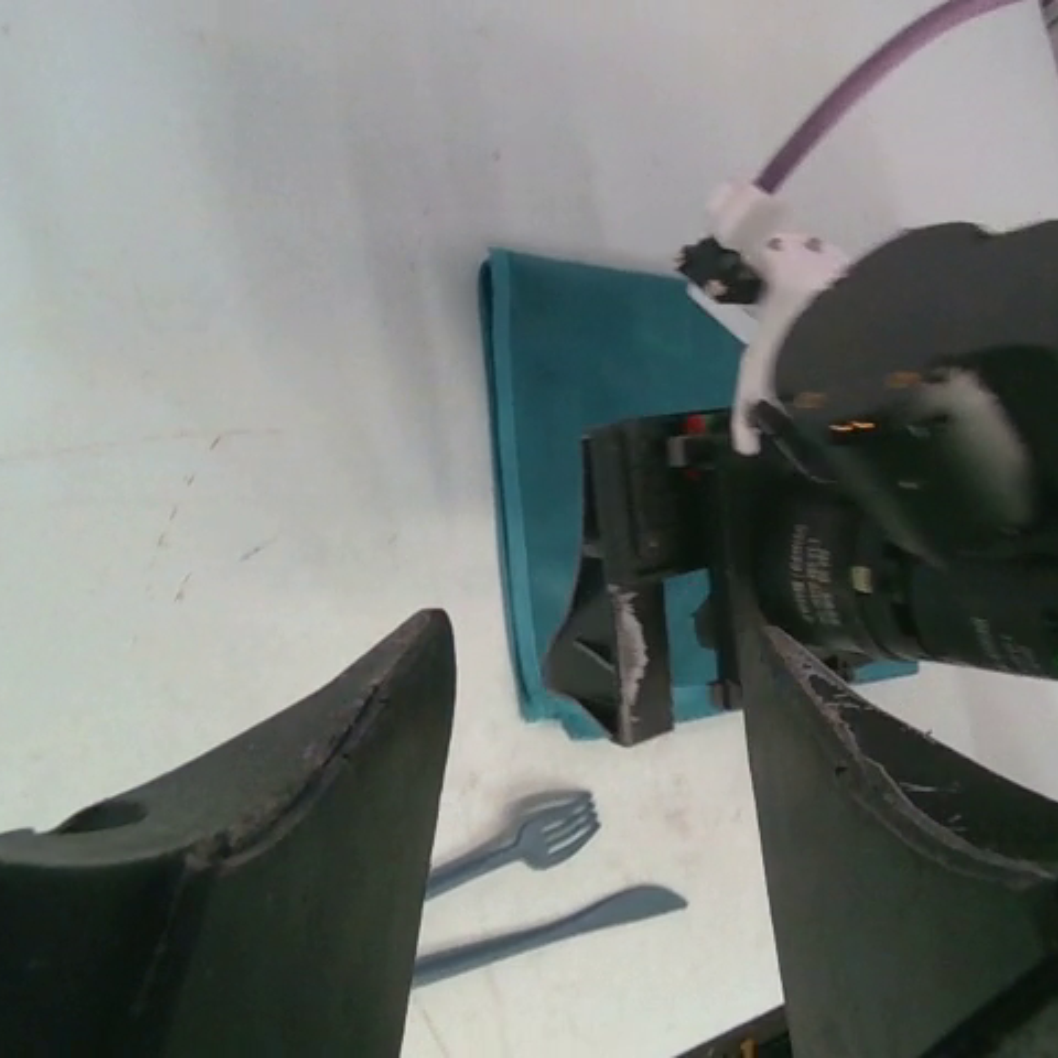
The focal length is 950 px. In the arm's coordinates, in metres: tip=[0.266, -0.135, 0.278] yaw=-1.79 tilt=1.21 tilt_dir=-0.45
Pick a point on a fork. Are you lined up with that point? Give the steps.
Fork: at (549, 832)
Where the gripper would land if it went straight down: (244, 729)
Gap right in the picture ~ 0.137 m
Gap up in the picture ~ -0.042 m
Picture right, in the arm's axes = (cos(yaw), sin(yaw)) = (cos(-1.79), sin(-1.79)) = (-0.217, -0.976)
Picture up, in the arm's axes = (-sin(yaw), cos(yaw)) = (0.976, -0.217)
Move = gap right * picture right + gap up * picture up = 0.137 * (-0.217, -0.976) + (-0.042) * (0.976, -0.217) = (-0.071, -0.125) m
Goal = tip + move = (0.266, -0.135) + (-0.071, -0.125) = (0.195, -0.260) m
Distance to move = sqrt((-0.071)**2 + (-0.125)**2) = 0.144 m
Lined up (within 0.02 m)? 0.144 >= 0.02, so no
